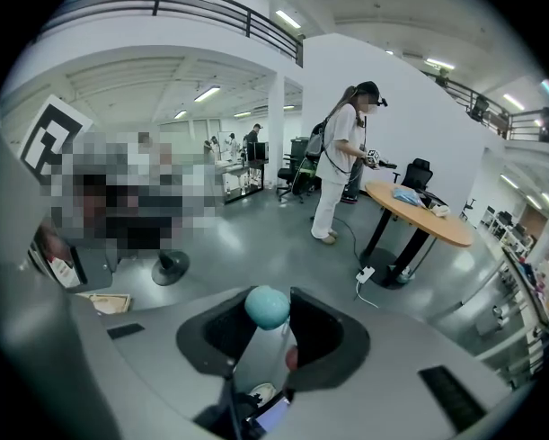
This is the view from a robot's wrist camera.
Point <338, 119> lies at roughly 2.7 feet from the camera.
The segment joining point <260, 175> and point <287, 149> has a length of 7.4 feet.
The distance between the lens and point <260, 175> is 8.8 feet.
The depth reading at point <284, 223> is 6.0 feet.
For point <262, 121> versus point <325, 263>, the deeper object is point <262, 121>.
